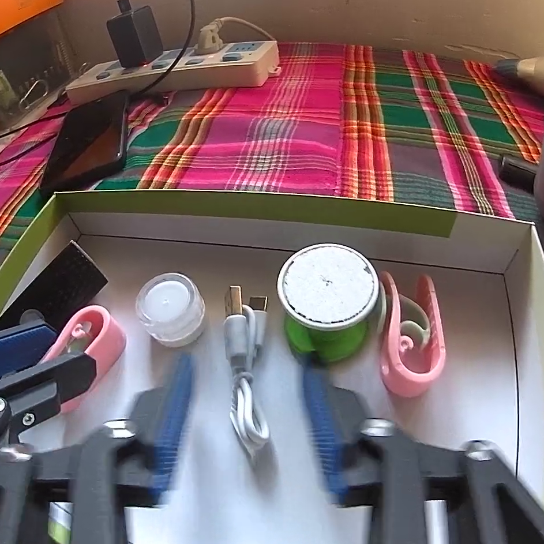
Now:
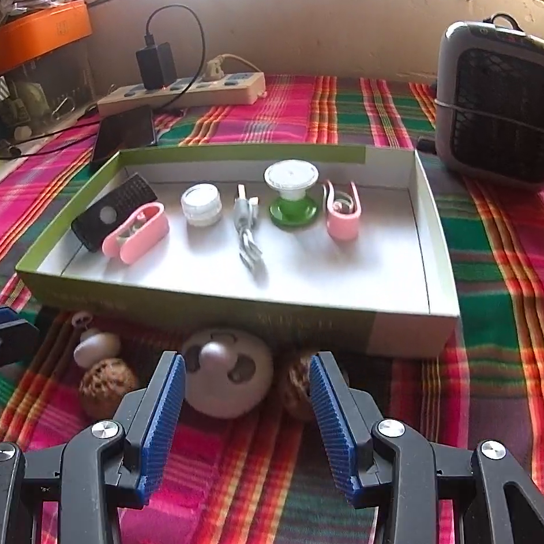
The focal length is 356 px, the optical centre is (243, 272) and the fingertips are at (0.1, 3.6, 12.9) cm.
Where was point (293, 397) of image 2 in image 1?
out of view
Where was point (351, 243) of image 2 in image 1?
[417, 402]
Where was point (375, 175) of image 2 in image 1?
[461, 255]
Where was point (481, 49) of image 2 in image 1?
out of view
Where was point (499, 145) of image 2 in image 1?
out of view
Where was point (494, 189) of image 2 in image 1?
out of view
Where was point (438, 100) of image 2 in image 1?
out of view
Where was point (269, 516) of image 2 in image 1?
out of view
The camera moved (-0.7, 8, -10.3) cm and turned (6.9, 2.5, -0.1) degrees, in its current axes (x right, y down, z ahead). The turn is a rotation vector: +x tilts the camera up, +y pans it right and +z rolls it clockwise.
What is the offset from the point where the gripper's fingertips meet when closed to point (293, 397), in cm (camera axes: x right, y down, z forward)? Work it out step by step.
Same point in image 1: out of view, so can't triangulate
Depth by eye ~ 13.1 cm
Right of the camera ~ 1.9 cm
Down from the camera ~ 4.9 cm
From the fingertips = (right, down, depth) - fingertips = (1.9, 4.9, 13.1) - (0.1, 3.6, 12.9) = (1.8, 1.3, 0.2) cm
If I closed now, would that point be between the fingertips? maybe
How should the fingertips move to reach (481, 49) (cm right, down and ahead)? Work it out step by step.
Same point in image 1: out of view, so can't triangulate
Depth by eye ~ 17.4 cm
Right of the camera ~ 17.1 cm
Down from the camera ~ -16.0 cm
From the fingertips = (right, down, depth) - fingertips = (17.1, -16.0, 17.4) - (0.1, 3.6, 12.9) = (17.0, -19.6, 4.5) cm
If I closed now, would that point be between the fingertips? no
